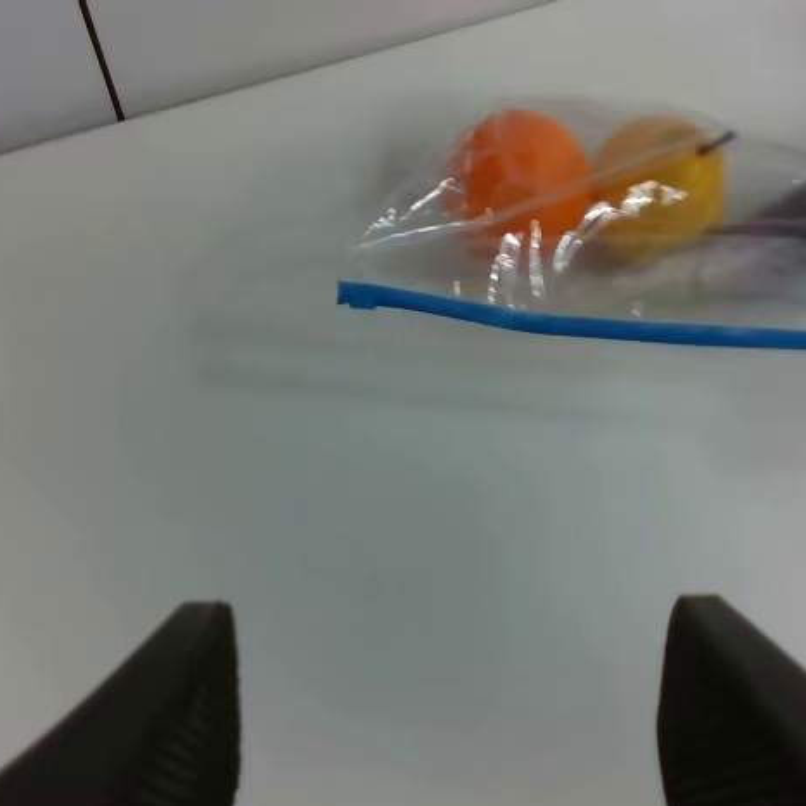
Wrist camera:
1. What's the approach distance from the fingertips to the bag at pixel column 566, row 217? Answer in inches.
16.8 in
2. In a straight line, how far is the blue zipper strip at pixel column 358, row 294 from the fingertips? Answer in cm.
32.3 cm
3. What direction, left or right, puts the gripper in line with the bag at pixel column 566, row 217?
right
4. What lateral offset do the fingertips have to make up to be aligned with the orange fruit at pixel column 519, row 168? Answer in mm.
44 mm to the right
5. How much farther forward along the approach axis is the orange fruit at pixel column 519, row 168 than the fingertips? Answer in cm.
42.0 cm
